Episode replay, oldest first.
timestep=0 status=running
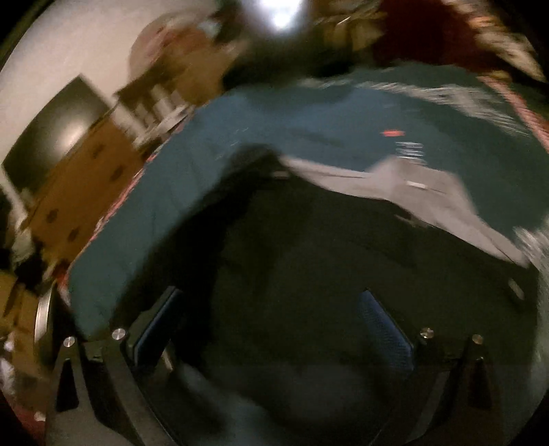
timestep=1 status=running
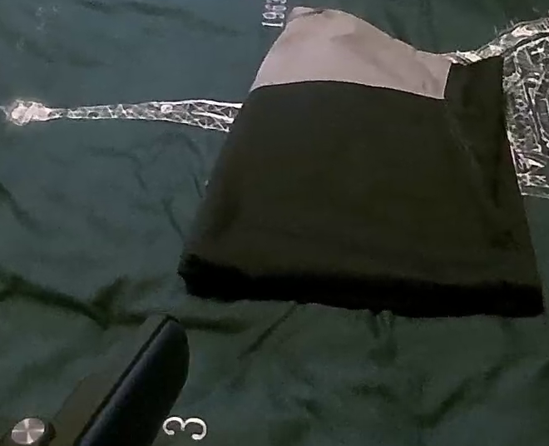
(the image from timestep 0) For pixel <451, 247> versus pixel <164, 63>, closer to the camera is pixel <451, 247>.
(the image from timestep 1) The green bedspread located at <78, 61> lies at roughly 60.4 cm from the camera.
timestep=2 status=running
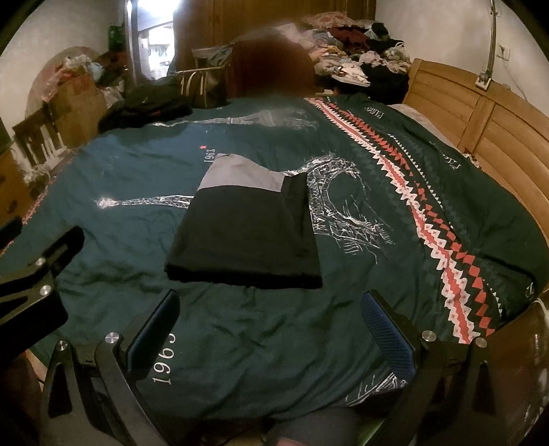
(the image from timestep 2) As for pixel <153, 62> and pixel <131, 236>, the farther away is pixel <153, 62>.
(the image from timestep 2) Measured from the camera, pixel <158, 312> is 8.0 cm away.
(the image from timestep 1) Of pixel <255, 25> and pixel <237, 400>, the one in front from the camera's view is pixel <237, 400>.
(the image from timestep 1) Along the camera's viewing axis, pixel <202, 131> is 49.0 cm out.
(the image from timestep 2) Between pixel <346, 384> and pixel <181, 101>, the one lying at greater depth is pixel <181, 101>.
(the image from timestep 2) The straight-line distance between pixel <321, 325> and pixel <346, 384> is 9.9 cm.
